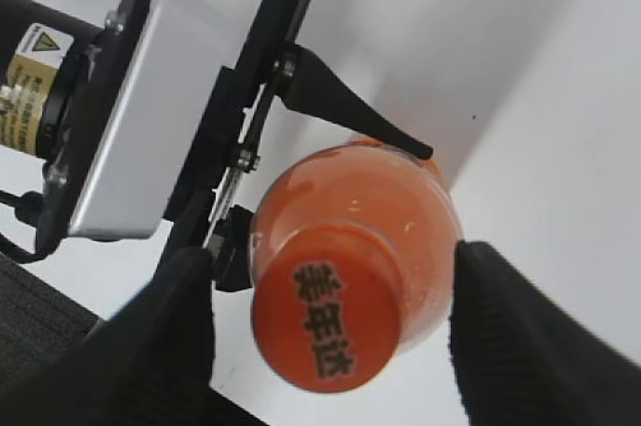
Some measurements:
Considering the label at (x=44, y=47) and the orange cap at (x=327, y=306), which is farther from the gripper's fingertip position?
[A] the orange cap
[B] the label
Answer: [B] the label
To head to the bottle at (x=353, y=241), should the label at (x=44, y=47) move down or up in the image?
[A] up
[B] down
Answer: [B] down
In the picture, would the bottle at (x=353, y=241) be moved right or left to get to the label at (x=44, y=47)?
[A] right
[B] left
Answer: [B] left
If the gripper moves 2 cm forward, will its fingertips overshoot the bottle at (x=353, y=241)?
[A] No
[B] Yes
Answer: [B] Yes
